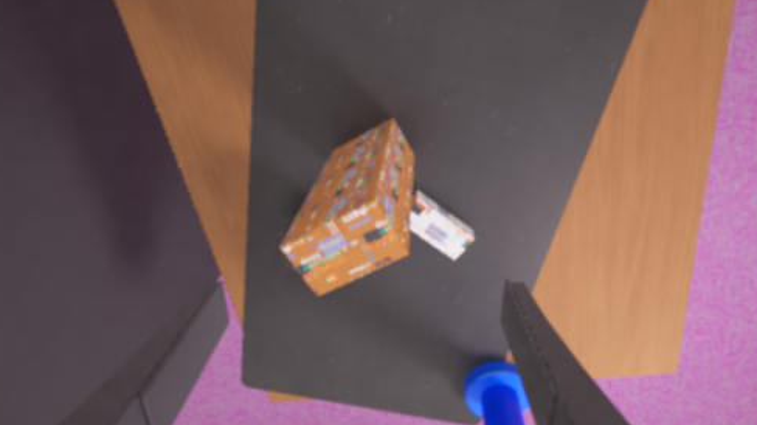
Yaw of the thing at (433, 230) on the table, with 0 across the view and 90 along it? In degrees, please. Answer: 36
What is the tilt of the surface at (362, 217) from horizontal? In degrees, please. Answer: 1
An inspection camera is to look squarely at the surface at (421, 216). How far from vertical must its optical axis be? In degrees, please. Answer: 0
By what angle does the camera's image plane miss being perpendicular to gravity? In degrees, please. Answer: 26
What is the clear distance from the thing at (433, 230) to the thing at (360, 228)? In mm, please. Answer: 36
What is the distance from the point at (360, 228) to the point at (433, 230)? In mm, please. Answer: 212
